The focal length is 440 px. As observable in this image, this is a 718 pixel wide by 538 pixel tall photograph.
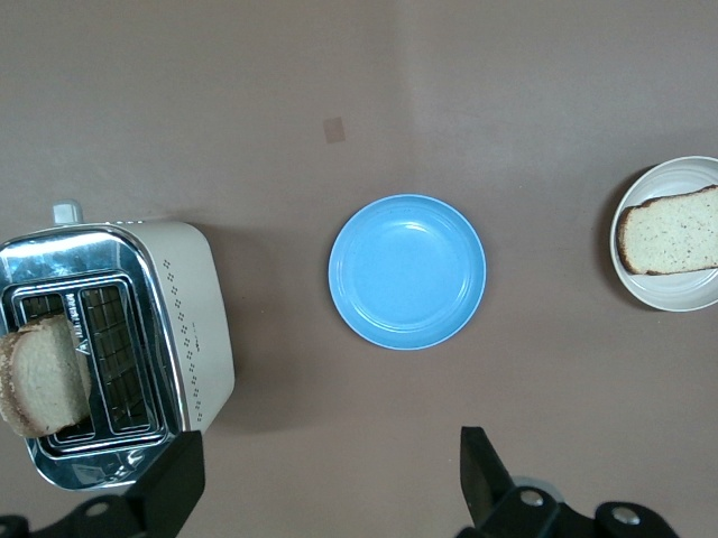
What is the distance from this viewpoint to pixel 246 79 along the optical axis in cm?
53.3

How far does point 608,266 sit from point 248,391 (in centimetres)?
51.1

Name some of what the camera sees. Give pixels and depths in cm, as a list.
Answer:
- toaster (192, 325): 44.4 cm

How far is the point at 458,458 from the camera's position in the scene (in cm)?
60.8

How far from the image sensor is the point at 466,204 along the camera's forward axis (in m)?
0.56

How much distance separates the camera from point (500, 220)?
1.849ft

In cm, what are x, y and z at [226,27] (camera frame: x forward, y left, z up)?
(52.5, 16.6, 30.0)

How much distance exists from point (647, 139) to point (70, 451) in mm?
739

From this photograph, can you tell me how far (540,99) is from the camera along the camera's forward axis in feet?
1.78

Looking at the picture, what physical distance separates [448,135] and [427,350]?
0.28 m

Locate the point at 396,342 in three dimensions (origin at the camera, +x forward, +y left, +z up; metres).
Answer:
(0.567, -0.044, -0.090)

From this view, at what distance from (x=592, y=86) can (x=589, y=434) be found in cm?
46.7

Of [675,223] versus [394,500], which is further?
[394,500]

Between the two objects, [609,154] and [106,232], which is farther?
[609,154]

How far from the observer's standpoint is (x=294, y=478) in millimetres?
607

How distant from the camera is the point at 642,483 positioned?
61.9 centimetres

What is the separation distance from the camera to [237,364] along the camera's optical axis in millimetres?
582

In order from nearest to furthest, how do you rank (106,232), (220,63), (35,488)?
1. (106,232)
2. (220,63)
3. (35,488)
